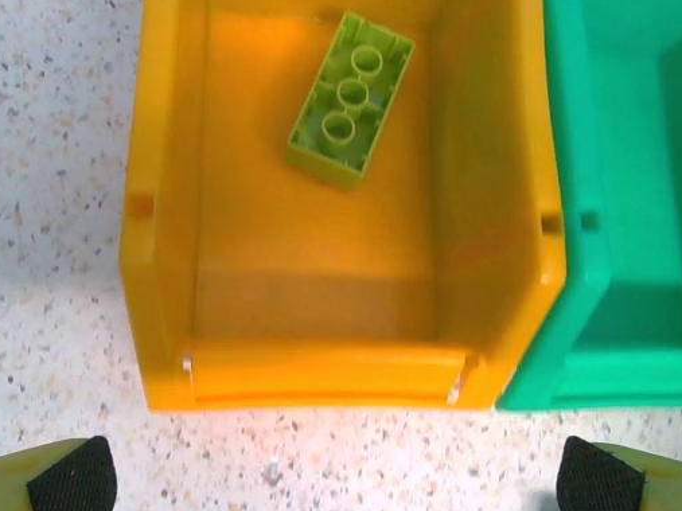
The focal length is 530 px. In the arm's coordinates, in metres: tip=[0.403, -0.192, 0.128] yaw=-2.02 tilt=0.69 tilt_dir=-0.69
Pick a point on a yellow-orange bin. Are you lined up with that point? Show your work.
Yellow-orange bin: pixel (162, 223)
Where the gripper would land if lowered vertically: (282, 420)
Gap right in the image ≈ -0.039 m
Gap up in the image ≈ 0.056 m
Image right, in the arm's axes = (cos(yaw), sin(yaw)) = (cos(-2.02), sin(-2.02)) = (-0.434, -0.901)
Image up, in the arm's axes = (-sin(yaw), cos(yaw)) = (0.901, -0.434)
Move = gap right · image right + gap up · image up = -0.039 · (-0.434, -0.901) + 0.056 · (0.901, -0.434) = (0.067, 0.011) m
New position = tip + move = (0.403, -0.192) + (0.067, 0.011) = (0.470, -0.181) m
Length of the move = √(0.067² + 0.011²) = 0.068 m
Lined up (within 0.02 m)? 0.068 ≥ 0.02, so no
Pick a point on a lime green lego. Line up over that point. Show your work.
Lime green lego: pixel (353, 97)
Where the gripper would land if lowered vertically: (282, 420)
Gap right in the image ≈ 0.025 m
Gap up in the image ≈ 0.128 m
Image right, in the arm's axes = (cos(yaw), sin(yaw)) = (cos(-2.02), sin(-2.02)) = (-0.434, -0.901)
Image up, in the arm's axes = (-sin(yaw), cos(yaw)) = (0.901, -0.434)
Move = gap right · image right + gap up · image up = 0.025 · (-0.434, -0.901) + 0.128 · (0.901, -0.434) = (0.104, -0.078) m
New position = tip + move = (0.403, -0.192) + (0.104, -0.078) = (0.507, -0.270) m
Length of the move = √(0.104² + (-0.078)²) = 0.130 m
Lined up already (within 0.02 m)? 0.130 ≥ 0.02, so no
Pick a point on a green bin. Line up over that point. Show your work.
Green bin: pixel (653, 156)
Where the gripper would land if lowered vertically: (282, 420)
Gap right in the image ≈ 0.174 m
Gap up in the image ≈ 0.120 m
Image right, in the arm's axes = (cos(yaw), sin(yaw)) = (cos(-2.02), sin(-2.02)) = (-0.434, -0.901)
Image up, in the arm's axes = (-sin(yaw), cos(yaw)) = (0.901, -0.434)
Move = gap right · image right + gap up · image up = 0.174 · (-0.434, -0.901) + 0.120 · (0.901, -0.434) = (0.033, -0.209) m
New position = tip + move = (0.403, -0.192) + (0.033, -0.209) = (0.436, -0.401) m
Length of the move = √(0.033² + (-0.209)²) = 0.212 m
Lined up already (within 0.02 m)? 0.212 ≥ 0.02, so no
